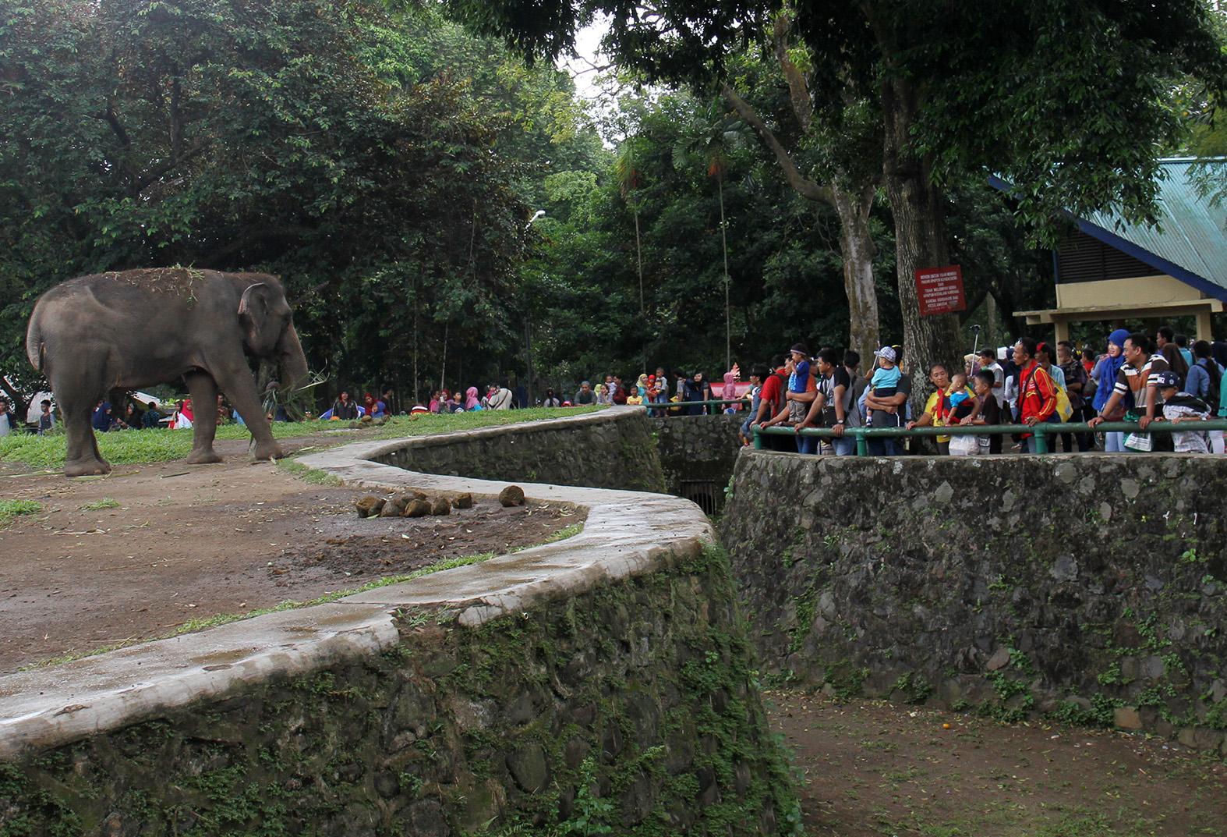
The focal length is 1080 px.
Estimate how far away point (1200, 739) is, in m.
7.42
